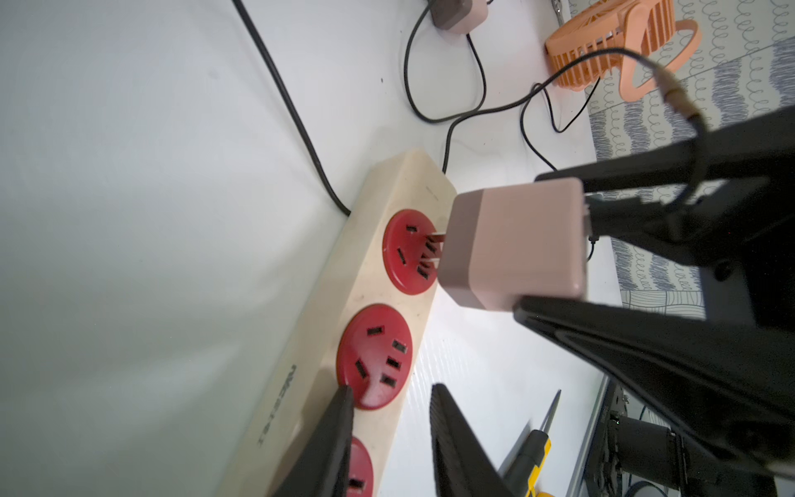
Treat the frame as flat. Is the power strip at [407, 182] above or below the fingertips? above
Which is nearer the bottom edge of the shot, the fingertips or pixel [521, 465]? pixel [521, 465]
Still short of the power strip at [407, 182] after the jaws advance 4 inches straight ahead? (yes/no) no
